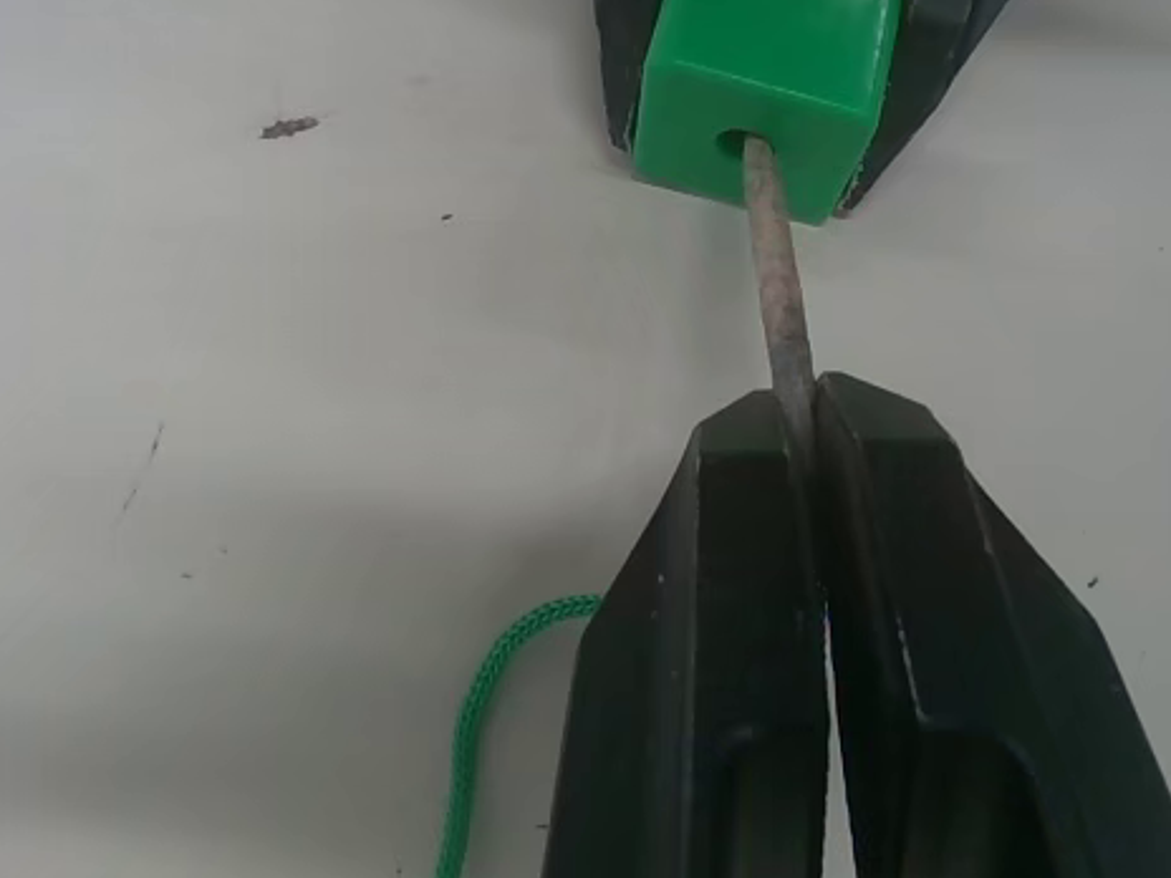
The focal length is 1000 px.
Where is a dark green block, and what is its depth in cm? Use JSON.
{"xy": [763, 49], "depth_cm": 11.6}
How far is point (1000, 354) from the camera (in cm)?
13.5
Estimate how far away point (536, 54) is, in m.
0.145
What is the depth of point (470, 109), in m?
0.140
